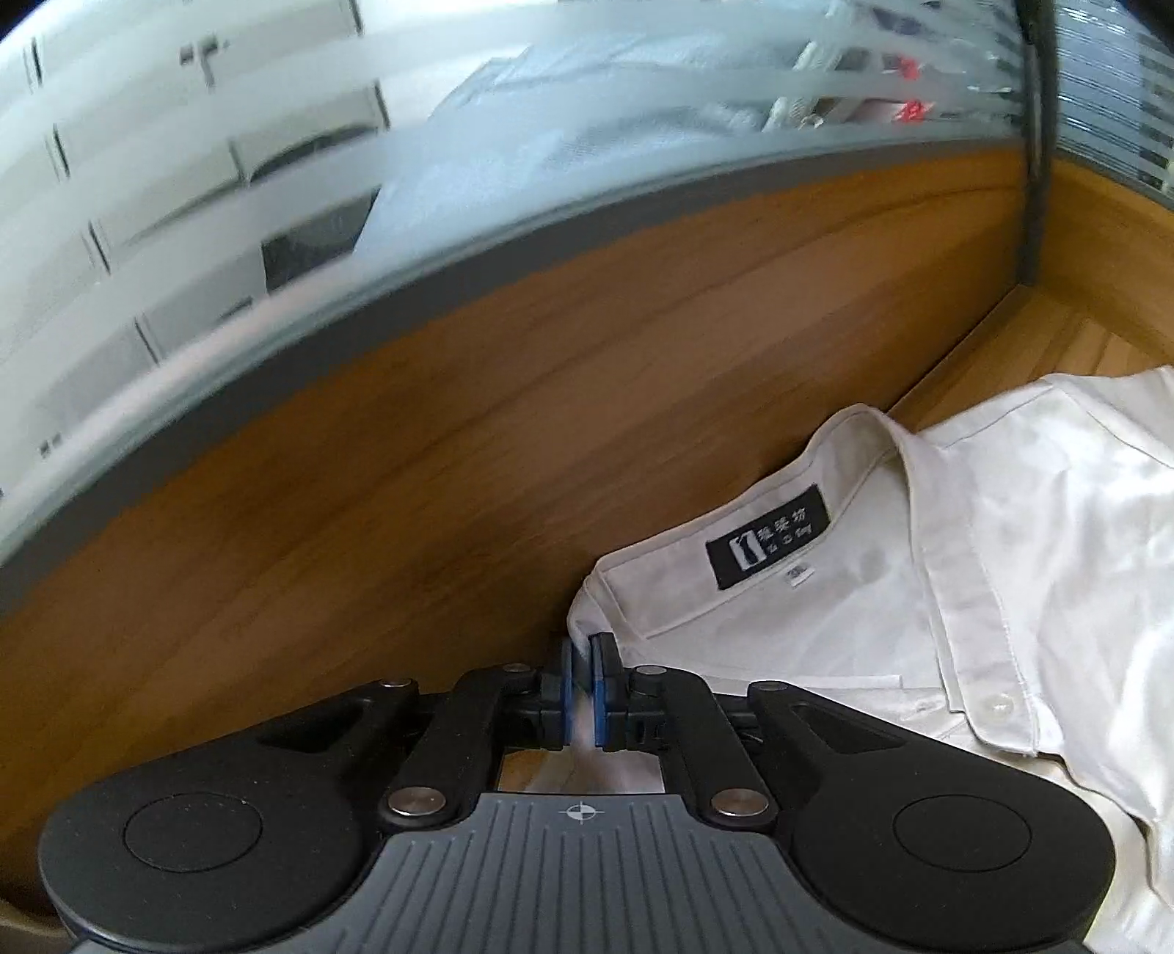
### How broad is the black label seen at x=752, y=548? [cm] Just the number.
1.8

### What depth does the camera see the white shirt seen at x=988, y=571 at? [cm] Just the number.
17.0

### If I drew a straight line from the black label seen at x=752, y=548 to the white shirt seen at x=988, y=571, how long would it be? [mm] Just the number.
99

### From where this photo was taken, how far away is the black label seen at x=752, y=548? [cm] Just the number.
18.9

